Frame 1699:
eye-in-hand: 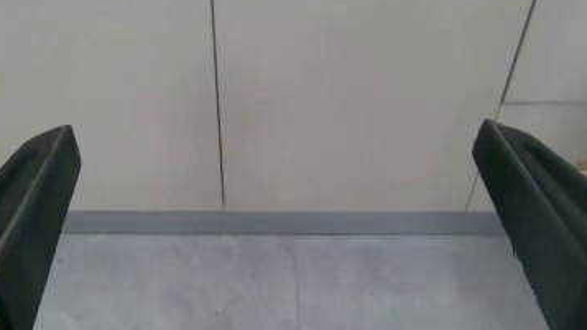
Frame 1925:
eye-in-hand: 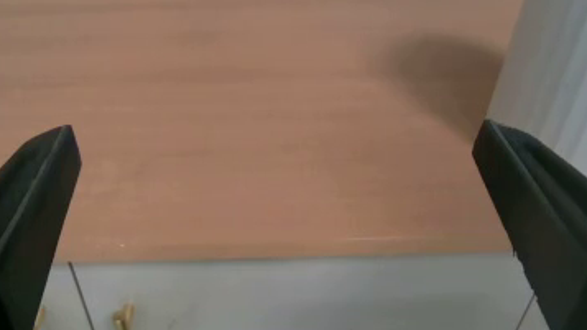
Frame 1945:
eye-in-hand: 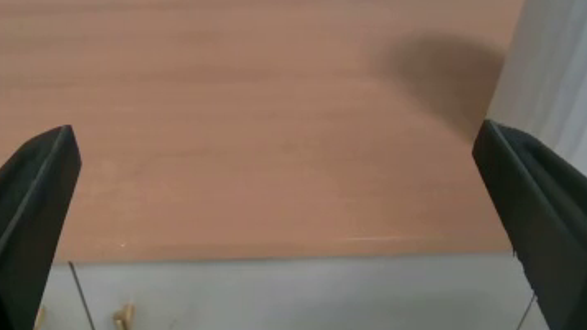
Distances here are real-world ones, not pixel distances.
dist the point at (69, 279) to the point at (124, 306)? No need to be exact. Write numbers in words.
six centimetres
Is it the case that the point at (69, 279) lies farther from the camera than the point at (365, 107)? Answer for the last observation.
no
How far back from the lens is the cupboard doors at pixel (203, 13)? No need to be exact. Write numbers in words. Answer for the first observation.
seventy-one centimetres
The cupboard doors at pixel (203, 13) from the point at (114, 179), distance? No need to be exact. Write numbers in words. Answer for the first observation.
thirty-four centimetres
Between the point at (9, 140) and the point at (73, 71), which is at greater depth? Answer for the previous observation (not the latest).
the point at (73, 71)
